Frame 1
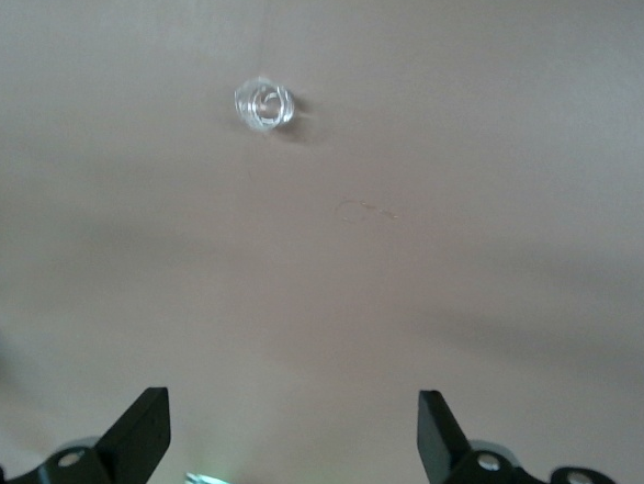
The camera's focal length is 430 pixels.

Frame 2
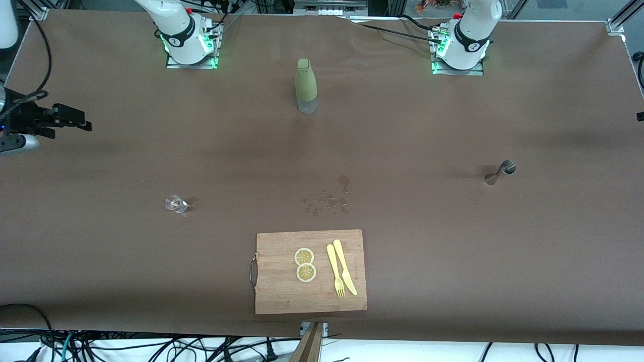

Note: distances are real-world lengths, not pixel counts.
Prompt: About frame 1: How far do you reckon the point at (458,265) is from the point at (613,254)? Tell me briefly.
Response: Roughly 16 cm.

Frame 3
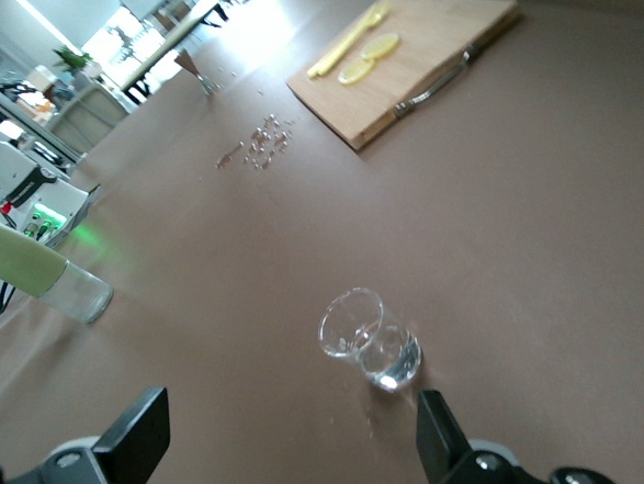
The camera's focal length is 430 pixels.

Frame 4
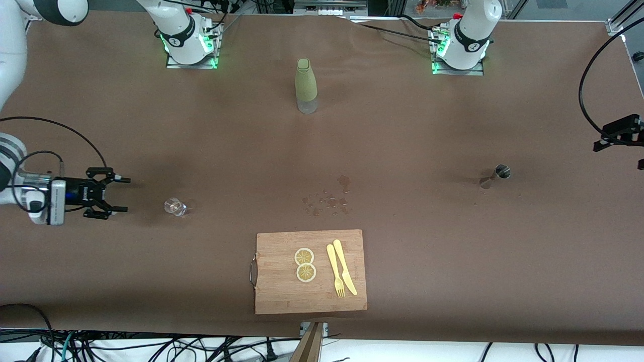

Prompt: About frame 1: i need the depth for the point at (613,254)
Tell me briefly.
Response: Estimated at 45 cm.

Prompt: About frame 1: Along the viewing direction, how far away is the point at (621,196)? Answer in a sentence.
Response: The depth is 44 cm.

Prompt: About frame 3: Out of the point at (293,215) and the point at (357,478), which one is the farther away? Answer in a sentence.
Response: The point at (293,215) is the farther one.

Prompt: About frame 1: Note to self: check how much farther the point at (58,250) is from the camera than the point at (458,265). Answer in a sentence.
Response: Depth difference is 8 cm.

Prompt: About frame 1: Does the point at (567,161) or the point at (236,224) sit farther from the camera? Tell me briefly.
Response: The point at (236,224), I'd say.

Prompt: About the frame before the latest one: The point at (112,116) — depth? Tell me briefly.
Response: About 256 cm from the camera.

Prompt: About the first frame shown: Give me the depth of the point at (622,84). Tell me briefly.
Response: Close to 41 cm.

